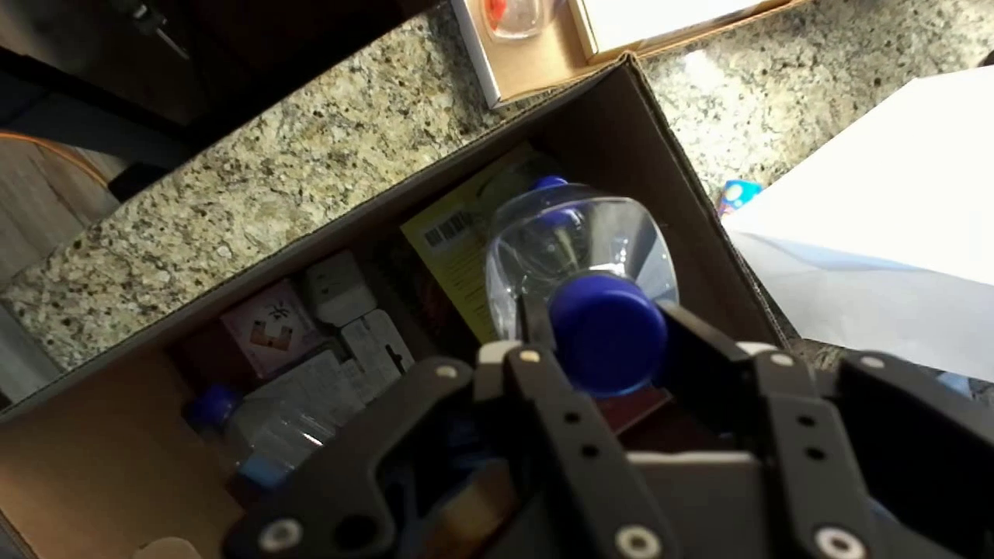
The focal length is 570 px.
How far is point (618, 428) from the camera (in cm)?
57.4
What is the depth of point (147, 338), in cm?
31.3
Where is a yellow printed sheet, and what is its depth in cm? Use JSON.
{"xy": [455, 255], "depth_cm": 50.9}
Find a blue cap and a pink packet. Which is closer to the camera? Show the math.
Blue cap: pixel (607, 335), depth ≈ 15.5 cm
Pink packet: pixel (271, 331), depth ≈ 46.5 cm
Comparison: 15.5 < 46.5
Closer to the camera: blue cap
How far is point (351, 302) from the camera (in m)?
0.485
